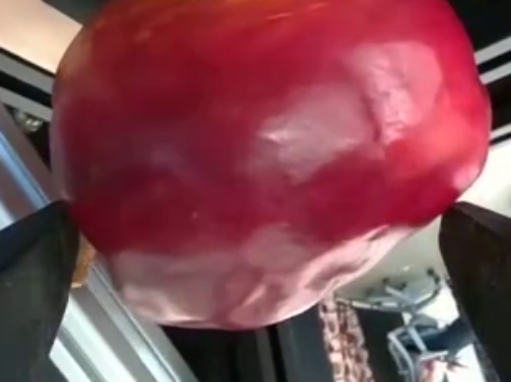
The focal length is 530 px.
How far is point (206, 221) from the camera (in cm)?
8.5
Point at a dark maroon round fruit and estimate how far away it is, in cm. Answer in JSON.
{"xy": [266, 142], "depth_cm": 7.9}
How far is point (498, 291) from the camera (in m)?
0.09
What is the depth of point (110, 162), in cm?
9.0
